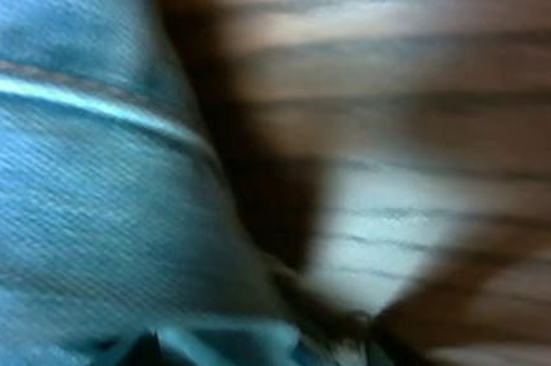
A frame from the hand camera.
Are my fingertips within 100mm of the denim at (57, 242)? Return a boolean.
true

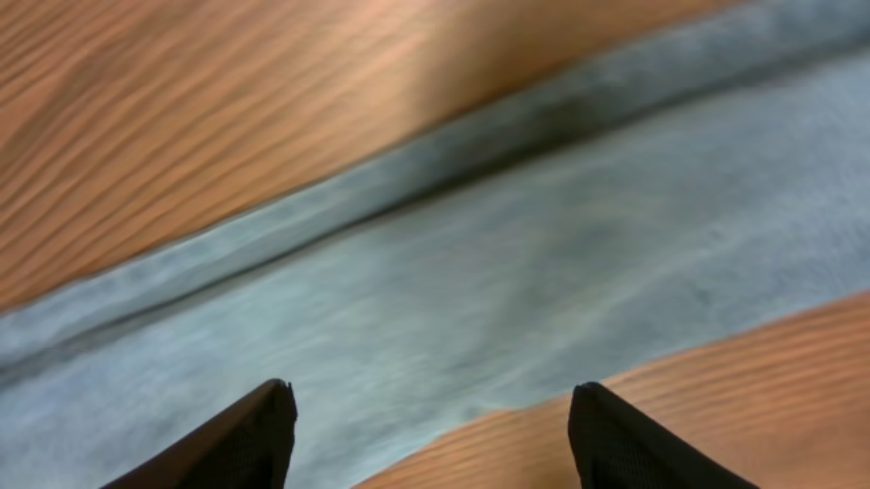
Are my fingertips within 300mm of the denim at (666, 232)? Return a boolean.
true

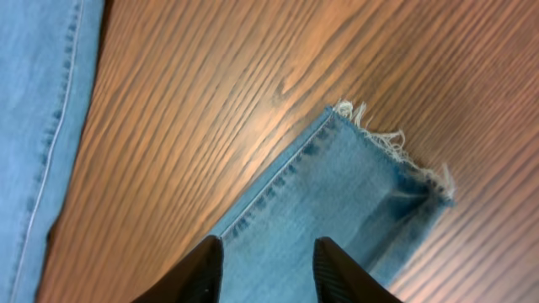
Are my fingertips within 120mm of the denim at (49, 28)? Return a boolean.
false

